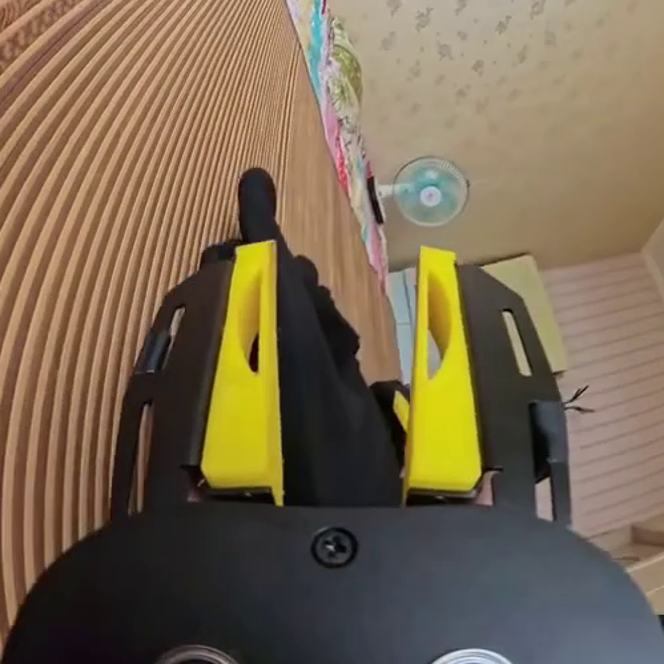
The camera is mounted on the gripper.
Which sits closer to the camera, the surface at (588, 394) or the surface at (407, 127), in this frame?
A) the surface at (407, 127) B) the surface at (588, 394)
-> A
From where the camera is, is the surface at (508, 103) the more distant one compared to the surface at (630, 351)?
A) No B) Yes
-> A
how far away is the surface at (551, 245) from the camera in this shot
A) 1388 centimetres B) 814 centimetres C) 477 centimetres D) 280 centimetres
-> D
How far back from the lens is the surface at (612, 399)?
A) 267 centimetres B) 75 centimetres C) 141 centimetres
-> A
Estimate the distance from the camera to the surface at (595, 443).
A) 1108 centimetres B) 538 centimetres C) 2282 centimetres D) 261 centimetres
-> D
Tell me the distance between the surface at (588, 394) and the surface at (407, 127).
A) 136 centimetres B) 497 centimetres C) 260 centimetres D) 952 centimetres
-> C
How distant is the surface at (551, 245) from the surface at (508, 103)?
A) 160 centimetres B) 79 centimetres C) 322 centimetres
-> A
